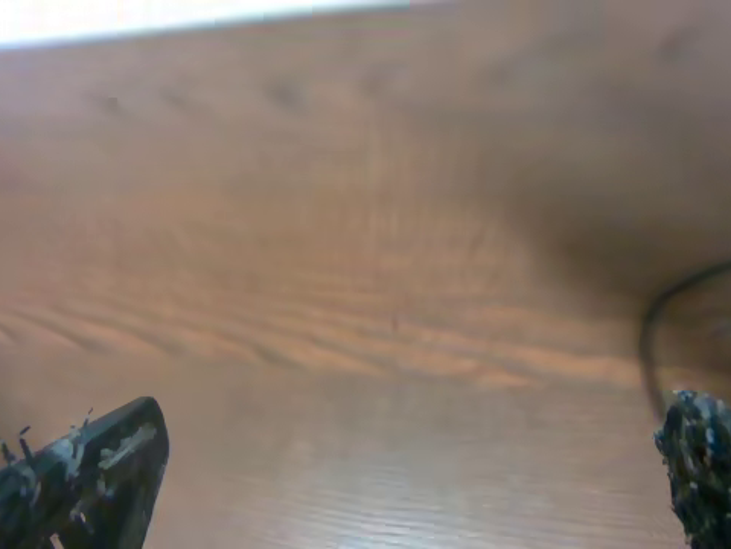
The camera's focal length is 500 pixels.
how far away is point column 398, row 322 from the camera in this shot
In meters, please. 0.343
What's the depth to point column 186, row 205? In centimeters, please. 43.3
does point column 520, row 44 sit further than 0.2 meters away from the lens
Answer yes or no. yes
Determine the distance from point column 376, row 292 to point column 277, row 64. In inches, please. 9.6
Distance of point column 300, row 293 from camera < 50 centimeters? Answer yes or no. yes
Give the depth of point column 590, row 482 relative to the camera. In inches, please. 10.9
